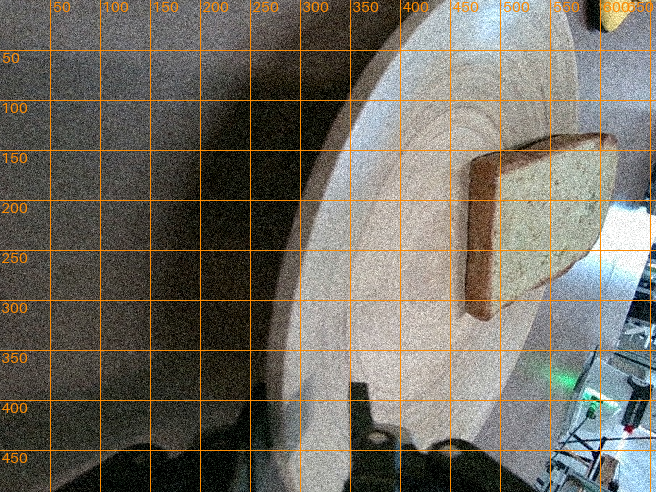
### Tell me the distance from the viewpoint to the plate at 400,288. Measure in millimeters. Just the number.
224

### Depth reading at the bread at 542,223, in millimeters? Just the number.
276

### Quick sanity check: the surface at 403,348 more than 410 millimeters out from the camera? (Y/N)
N

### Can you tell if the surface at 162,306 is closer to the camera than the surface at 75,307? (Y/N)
N

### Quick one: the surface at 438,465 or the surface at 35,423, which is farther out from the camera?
surface at 35,423

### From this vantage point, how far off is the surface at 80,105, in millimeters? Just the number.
111

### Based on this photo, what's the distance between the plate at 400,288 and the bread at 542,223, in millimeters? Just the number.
123

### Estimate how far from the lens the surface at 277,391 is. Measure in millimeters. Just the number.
128

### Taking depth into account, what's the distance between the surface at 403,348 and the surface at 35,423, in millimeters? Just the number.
176

